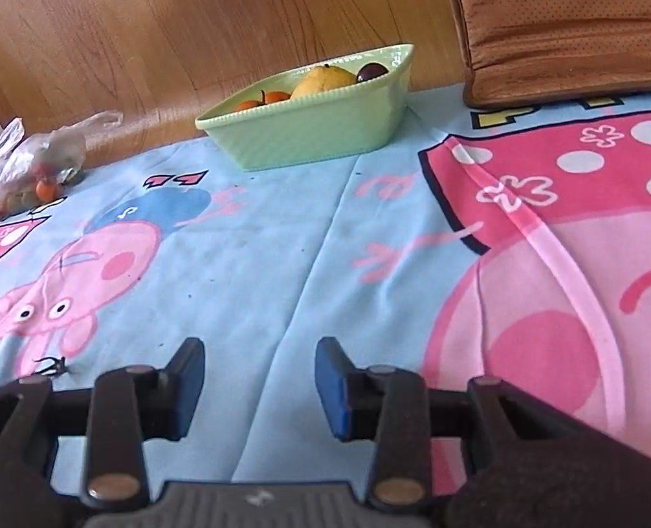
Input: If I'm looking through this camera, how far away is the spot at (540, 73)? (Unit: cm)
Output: 35.2
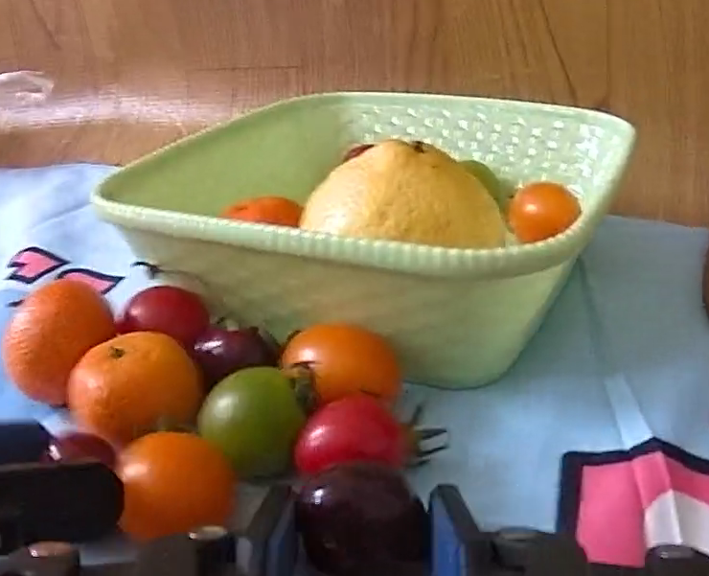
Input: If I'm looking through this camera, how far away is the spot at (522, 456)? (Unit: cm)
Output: 17.7
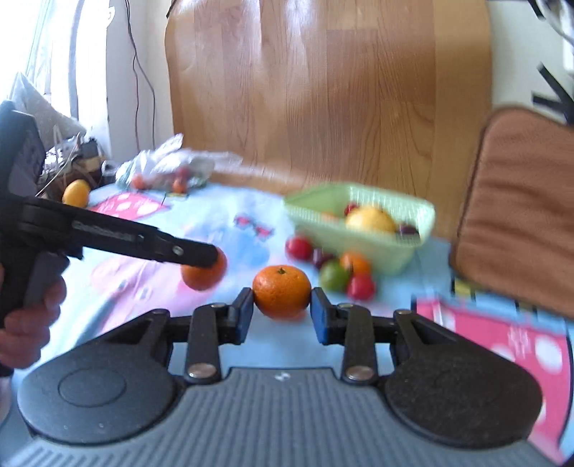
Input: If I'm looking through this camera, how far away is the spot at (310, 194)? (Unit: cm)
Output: 36.4
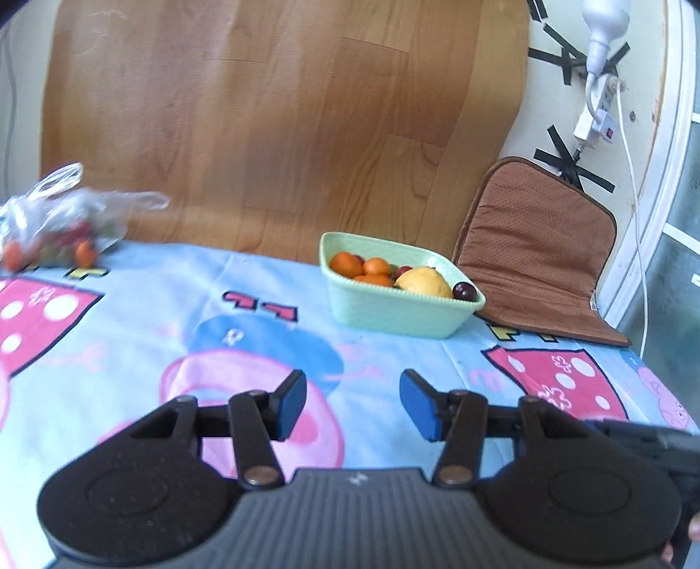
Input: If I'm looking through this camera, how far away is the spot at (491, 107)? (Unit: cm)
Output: 37.3
